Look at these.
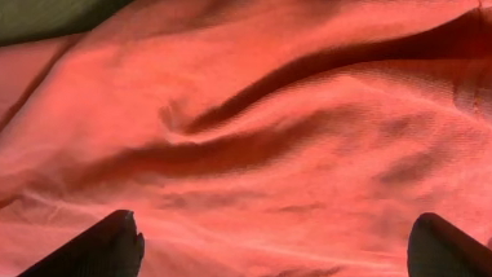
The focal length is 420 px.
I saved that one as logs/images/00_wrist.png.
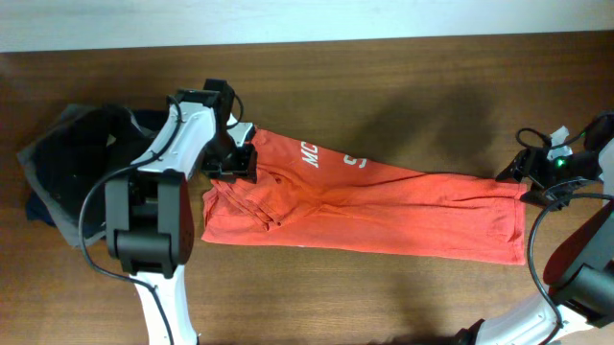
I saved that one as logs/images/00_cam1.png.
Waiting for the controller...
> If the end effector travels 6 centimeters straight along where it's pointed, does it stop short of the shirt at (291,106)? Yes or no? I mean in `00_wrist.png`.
Yes.
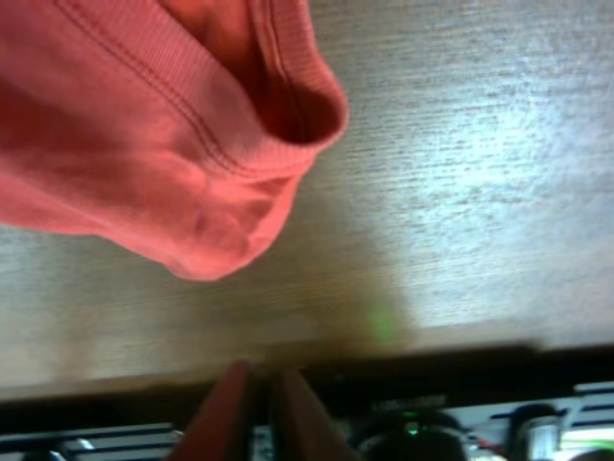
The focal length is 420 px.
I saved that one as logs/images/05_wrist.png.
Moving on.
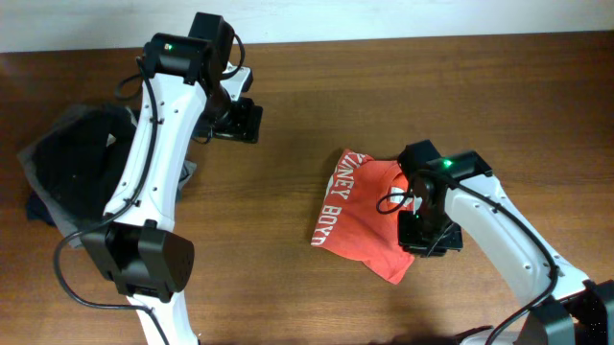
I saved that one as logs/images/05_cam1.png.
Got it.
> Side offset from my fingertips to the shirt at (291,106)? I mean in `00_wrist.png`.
0.7 centimeters right.
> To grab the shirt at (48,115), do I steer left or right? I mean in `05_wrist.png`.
Left.
